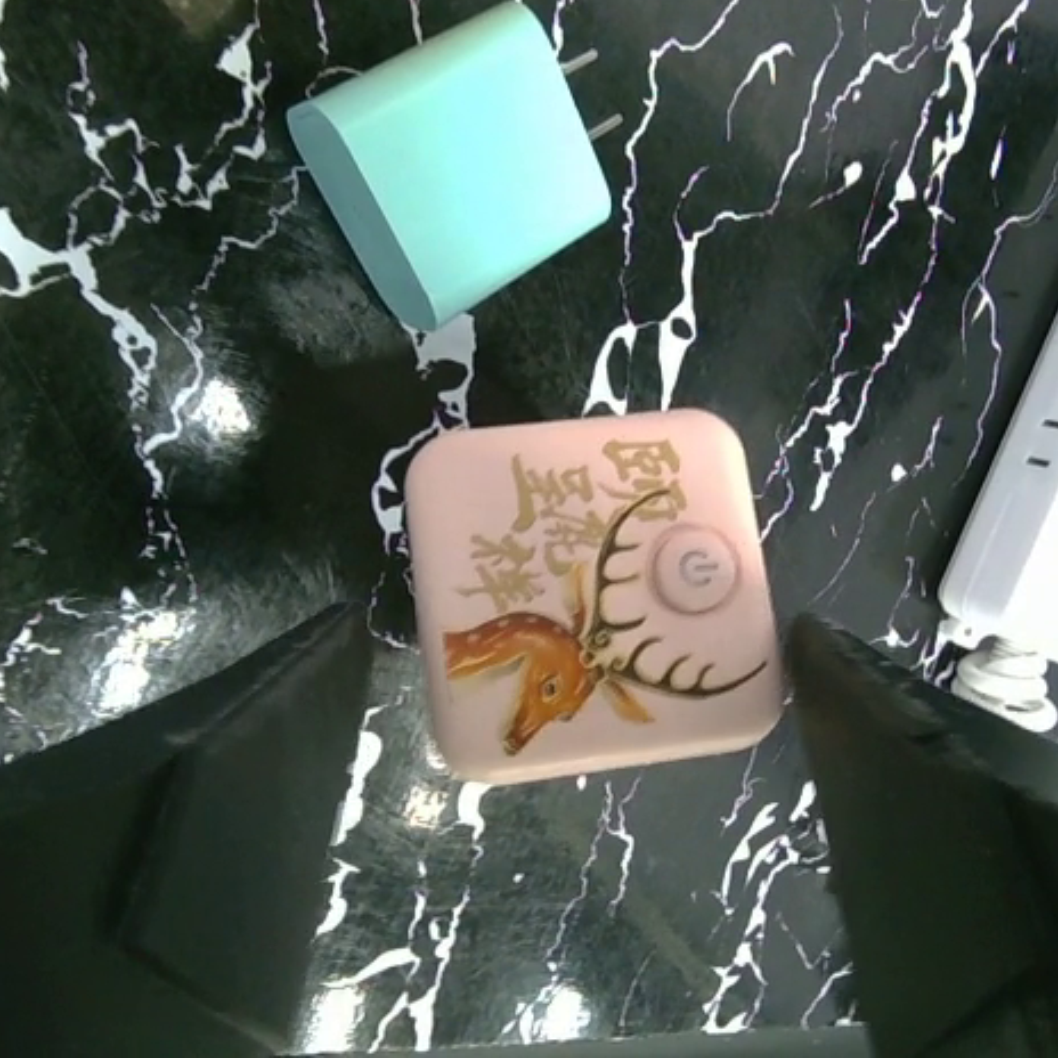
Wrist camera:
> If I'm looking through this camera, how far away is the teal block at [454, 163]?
150 millimetres
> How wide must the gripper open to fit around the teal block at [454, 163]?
47 millimetres
